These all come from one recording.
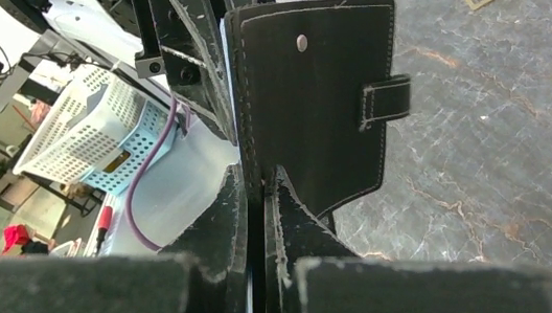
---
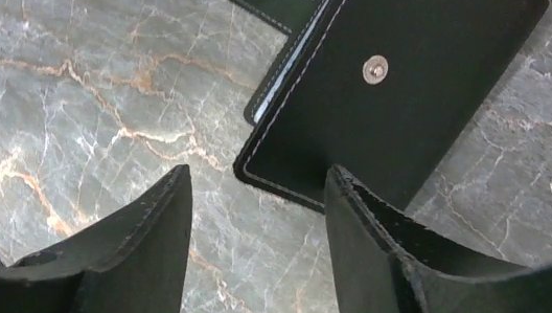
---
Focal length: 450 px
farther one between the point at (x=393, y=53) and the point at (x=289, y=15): The point at (x=289, y=15)
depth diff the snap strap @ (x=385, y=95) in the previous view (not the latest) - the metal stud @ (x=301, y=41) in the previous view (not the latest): 2.7 centimetres
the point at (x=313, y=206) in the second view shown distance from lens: 15.9 centimetres
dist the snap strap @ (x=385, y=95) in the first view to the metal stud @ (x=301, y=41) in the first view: 4.2 centimetres
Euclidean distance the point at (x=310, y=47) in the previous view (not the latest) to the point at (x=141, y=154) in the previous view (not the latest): 77.0 centimetres
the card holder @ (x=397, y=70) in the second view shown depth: 14.5 centimetres
